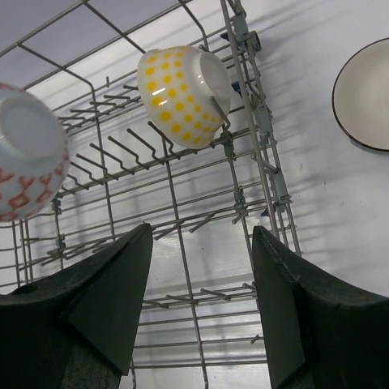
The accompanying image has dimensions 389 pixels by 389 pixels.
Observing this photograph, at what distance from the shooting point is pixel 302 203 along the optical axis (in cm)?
38.2

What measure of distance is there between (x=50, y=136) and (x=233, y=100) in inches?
9.71

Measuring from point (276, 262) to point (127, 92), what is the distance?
0.462 meters

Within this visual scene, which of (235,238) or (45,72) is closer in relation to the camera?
(235,238)

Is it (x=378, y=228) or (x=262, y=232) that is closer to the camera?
(x=262, y=232)

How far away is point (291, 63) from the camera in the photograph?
1.326 ft

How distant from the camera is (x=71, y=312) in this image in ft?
0.224

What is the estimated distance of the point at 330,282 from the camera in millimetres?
80

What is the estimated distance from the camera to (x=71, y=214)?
0.531 m

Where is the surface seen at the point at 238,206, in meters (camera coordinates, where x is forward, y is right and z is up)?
(0.375, 0.052, -0.015)

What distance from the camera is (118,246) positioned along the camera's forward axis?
4.47 inches

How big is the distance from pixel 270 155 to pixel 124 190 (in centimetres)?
22.4

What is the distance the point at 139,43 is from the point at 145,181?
23.2 cm

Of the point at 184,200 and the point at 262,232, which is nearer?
the point at 262,232

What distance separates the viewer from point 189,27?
0.480m

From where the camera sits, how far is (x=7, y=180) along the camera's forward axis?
23.1cm

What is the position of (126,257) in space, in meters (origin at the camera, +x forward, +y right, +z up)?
(0.109, -0.023, -0.021)
